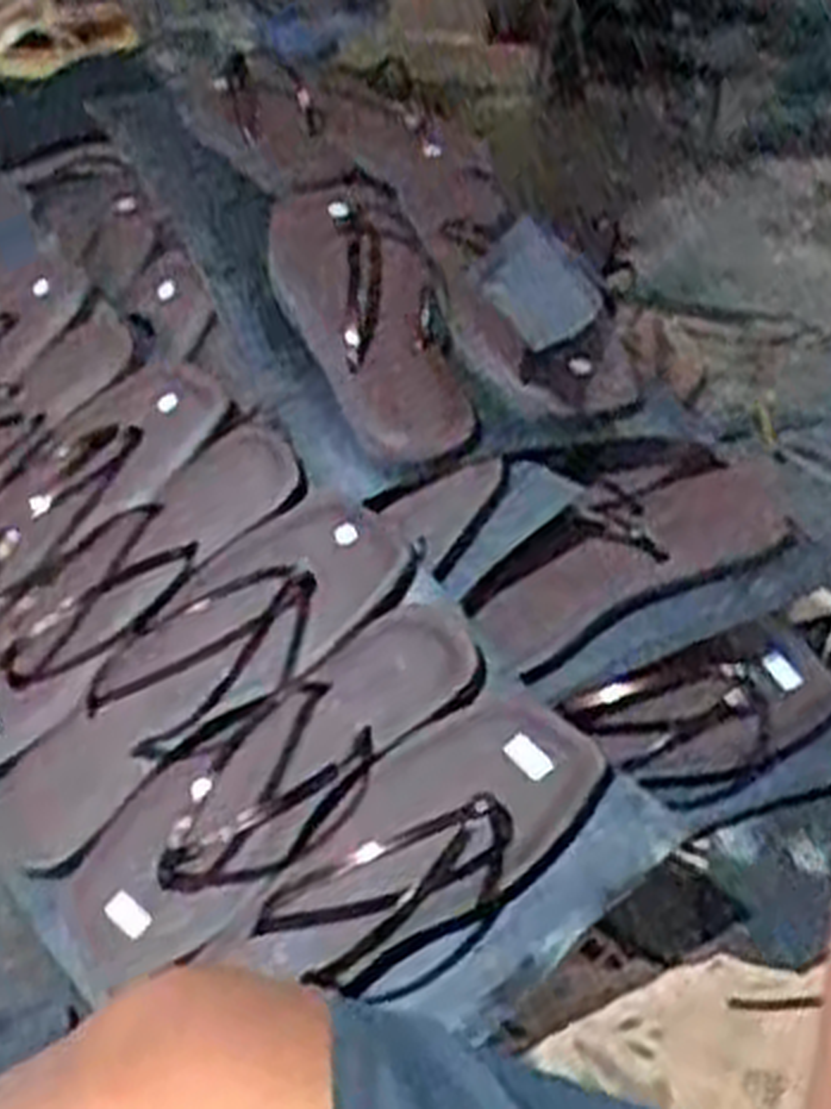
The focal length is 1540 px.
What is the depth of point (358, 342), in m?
0.926
